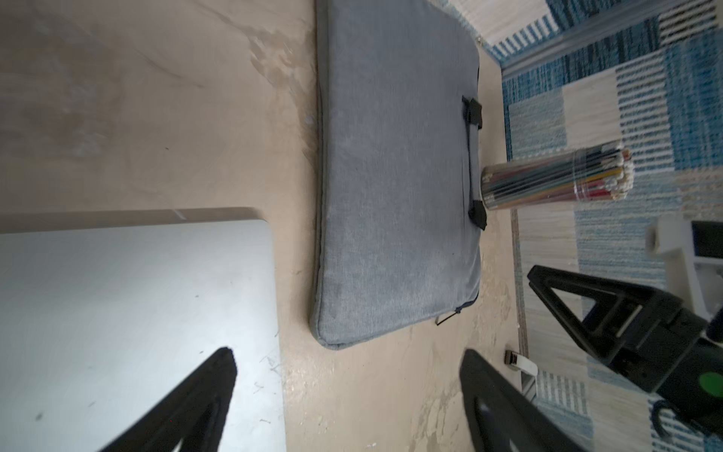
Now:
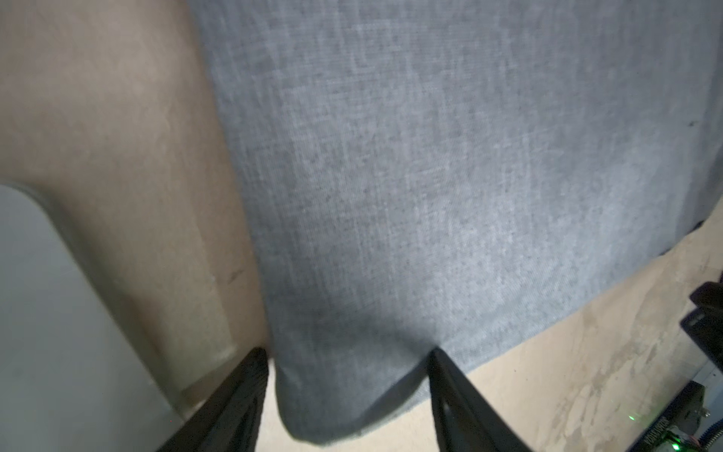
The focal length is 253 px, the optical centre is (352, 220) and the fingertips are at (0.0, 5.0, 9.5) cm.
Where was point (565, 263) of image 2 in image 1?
[414, 293]
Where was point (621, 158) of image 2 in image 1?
[429, 258]
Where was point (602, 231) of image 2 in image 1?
[426, 285]
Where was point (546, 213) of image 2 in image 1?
[406, 270]
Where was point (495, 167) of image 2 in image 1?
[391, 249]
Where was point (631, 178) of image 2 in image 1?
[434, 267]
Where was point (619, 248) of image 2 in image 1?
[435, 296]
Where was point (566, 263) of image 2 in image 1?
[414, 293]
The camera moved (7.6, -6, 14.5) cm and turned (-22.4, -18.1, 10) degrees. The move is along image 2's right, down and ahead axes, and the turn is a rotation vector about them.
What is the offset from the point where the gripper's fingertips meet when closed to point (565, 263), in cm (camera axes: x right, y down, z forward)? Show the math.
In image 1: (414, 293)
Lens distortion: small, but non-square pixels can throw off triangulation
Depth ~ 10.1 cm
Right of the camera = (x - centre x) * depth / focal length = (565 - 352) * 10.1 / 253 = 8.5 cm
Down from the camera = (y - centre y) * depth / focal length = (263 - 220) * 10.1 / 253 = 1.7 cm
From the fingertips = (right, down, depth) - fingertips = (8.5, 1.7, 10.1) - (0.0, 5.0, 9.5) = (8.5, -3.3, 0.6) cm
Would closing now pinch that exact spot? no
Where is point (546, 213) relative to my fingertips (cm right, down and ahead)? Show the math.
In image 1: (406, 270)
Lens distortion: small, but non-square pixels can throw off triangulation
Depth ~ 8.8 cm
Right of the camera = (x - centre x) * depth / focal length = (546 - 352) * 8.8 / 253 = 6.7 cm
Down from the camera = (y - centre y) * depth / focal length = (213 - 220) * 8.8 / 253 = -0.2 cm
From the fingertips = (right, down, depth) - fingertips = (6.7, -0.2, 8.8) - (0.0, 5.0, 9.5) = (6.7, -5.2, -0.7) cm
Would closing now pinch that exact spot? no
